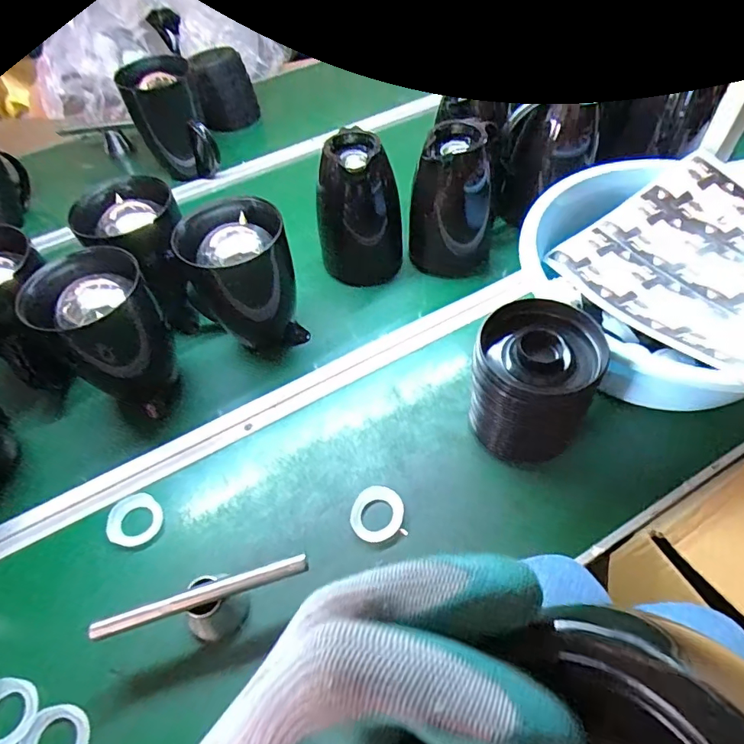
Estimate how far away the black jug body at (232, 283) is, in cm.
65.1
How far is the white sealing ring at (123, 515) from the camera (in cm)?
56.0
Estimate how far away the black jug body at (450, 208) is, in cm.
73.5
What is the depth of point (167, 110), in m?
0.86
